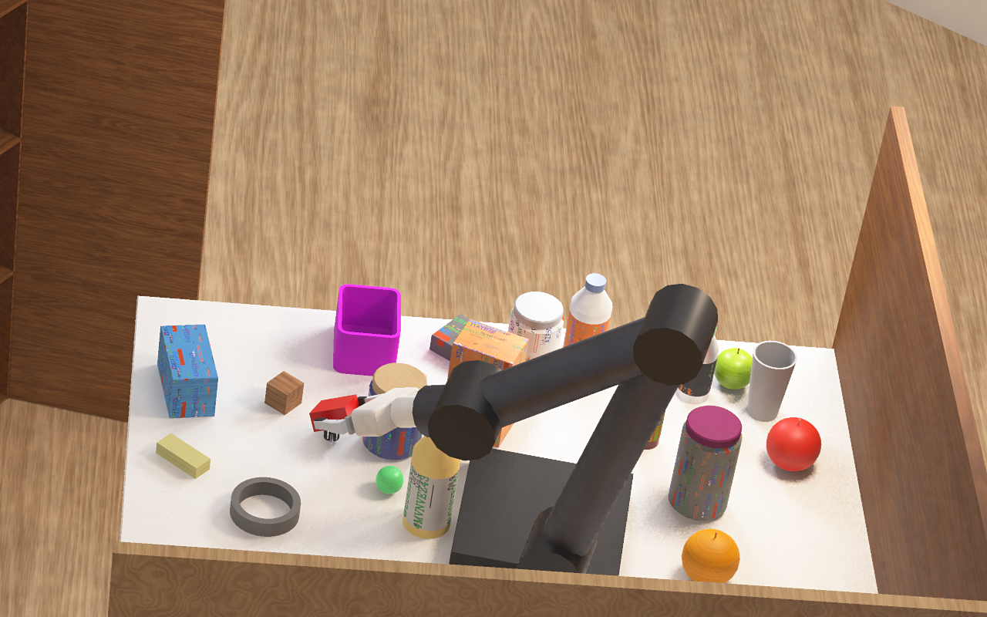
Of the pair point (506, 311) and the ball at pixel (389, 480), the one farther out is point (506, 311).
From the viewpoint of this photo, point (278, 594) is 3.97 m away.
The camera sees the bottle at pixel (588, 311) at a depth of 5.04 m.
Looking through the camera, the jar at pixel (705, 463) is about 4.80 m away.
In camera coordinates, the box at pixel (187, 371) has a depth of 4.87 m.
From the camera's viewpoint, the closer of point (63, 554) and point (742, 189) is point (63, 554).
